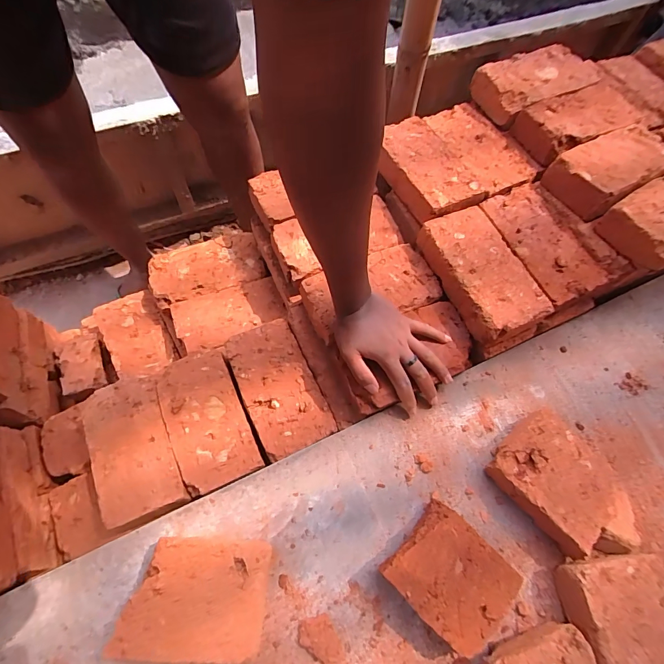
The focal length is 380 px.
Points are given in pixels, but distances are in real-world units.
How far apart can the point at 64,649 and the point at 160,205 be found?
91.7 centimetres

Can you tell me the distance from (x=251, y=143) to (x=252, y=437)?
548 millimetres

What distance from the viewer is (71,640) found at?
406 millimetres

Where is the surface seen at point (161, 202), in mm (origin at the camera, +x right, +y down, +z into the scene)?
(-447, -341, 1007)

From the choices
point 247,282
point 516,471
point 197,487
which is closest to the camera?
point 516,471

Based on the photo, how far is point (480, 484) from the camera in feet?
1.615

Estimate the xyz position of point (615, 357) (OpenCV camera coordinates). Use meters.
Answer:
(0.418, 0.037, 0.564)

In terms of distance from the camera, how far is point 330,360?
563 millimetres

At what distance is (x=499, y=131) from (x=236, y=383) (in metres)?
0.568

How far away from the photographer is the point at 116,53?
1.294m

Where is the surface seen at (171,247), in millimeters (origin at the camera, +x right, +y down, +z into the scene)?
(-460, -243, 1101)

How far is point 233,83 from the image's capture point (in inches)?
23.25

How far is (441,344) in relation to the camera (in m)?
0.543

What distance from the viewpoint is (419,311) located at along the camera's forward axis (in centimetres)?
55.7

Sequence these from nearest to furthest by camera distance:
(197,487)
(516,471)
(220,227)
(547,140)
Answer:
(516,471) < (197,487) < (547,140) < (220,227)

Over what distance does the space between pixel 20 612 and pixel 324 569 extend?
0.333 metres

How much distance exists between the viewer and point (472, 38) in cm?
85.9

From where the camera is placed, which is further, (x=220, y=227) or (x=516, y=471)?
(x=220, y=227)

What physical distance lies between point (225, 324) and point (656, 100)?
2.573ft

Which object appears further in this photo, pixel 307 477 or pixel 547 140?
pixel 547 140

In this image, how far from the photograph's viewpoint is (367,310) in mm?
499

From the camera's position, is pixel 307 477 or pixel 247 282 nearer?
pixel 307 477

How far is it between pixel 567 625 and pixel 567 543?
7.9 centimetres
